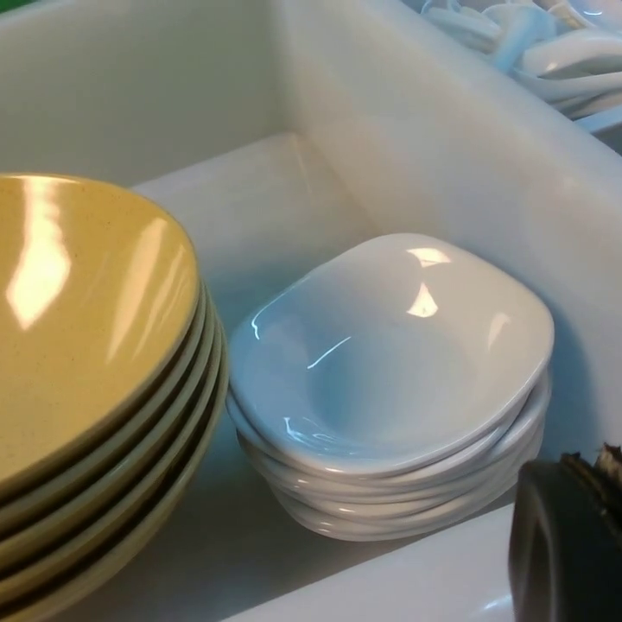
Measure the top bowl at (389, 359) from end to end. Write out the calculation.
Real size ≈ 12.5 cm
Edges: (258, 431), (521, 285)
Apparent size = √((521 − 258)² + (431 − 285)²) = 301 px
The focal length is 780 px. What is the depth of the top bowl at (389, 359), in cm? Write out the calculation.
Depth = focal length × real size ÷ apparent size = 780 × 12.5 ÷ 301 = 32.4 cm
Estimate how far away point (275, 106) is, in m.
0.609
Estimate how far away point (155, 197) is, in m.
0.600
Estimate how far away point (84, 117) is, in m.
0.569
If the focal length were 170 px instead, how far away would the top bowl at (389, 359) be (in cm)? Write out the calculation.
Depth = focal length × real size ÷ apparent size = 170 × 12.5 ÷ 301 = 7.1 cm
